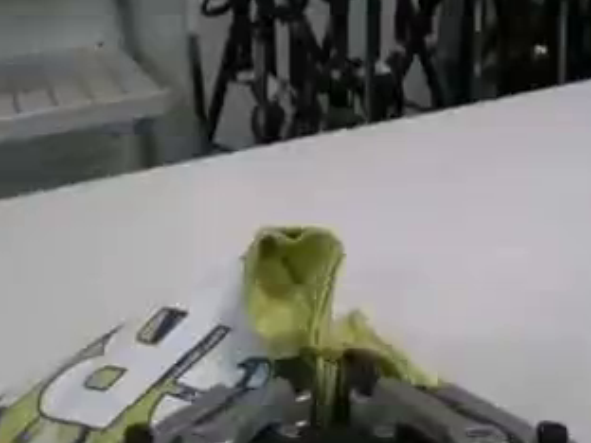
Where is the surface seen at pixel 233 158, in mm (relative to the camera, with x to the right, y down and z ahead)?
(-61, -63, 620)

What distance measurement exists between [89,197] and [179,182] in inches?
3.13

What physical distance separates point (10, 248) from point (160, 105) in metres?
0.591

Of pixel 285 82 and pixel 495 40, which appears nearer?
pixel 285 82

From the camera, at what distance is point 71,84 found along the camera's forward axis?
109.3 centimetres

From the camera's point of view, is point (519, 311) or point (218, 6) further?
point (218, 6)

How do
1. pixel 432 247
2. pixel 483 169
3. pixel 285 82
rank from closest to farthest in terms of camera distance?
pixel 432 247
pixel 483 169
pixel 285 82

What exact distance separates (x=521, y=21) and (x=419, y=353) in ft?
4.054

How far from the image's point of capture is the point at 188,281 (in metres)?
0.429

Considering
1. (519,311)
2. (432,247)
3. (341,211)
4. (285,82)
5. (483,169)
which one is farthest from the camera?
(285,82)

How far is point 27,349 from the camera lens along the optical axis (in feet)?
1.209

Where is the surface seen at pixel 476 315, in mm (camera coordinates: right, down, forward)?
(111, 58, 387)

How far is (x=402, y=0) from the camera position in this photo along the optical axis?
1.420 m

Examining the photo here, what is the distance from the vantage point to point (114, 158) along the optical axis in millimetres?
1392

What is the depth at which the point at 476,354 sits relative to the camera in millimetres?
355

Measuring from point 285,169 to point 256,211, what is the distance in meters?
0.087

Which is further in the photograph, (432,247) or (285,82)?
(285,82)

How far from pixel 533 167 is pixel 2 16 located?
1072 mm

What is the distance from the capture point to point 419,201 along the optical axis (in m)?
0.524

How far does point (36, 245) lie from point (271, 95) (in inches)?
30.78

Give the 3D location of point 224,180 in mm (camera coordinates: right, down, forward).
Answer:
(-66, -37, 574)

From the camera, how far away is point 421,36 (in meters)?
1.484

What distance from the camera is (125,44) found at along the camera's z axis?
4.298 feet
